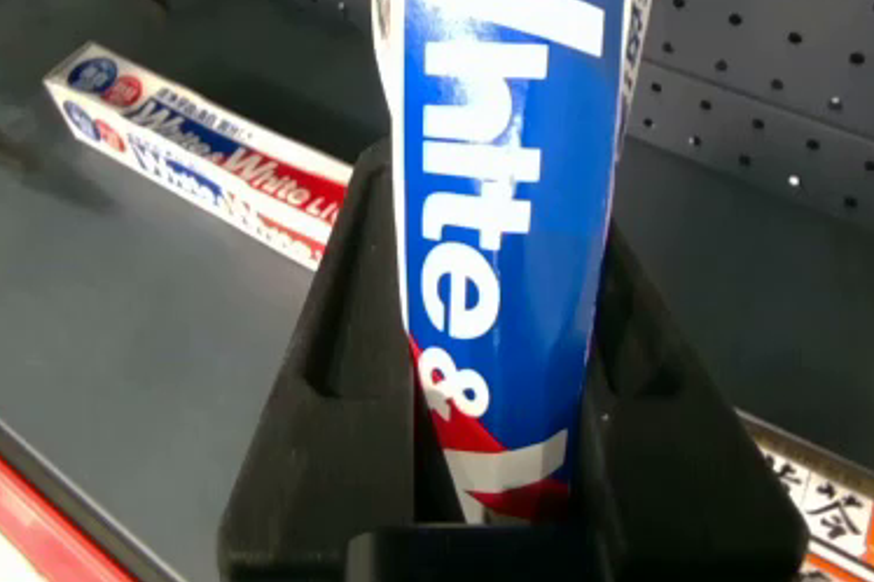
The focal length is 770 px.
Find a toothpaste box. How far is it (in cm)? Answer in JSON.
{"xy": [239, 169], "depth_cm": 33.1}
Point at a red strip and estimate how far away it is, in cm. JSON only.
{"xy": [61, 552], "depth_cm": 28.5}
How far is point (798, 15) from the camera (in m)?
0.291
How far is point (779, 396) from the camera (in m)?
0.291
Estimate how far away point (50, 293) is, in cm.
34.4
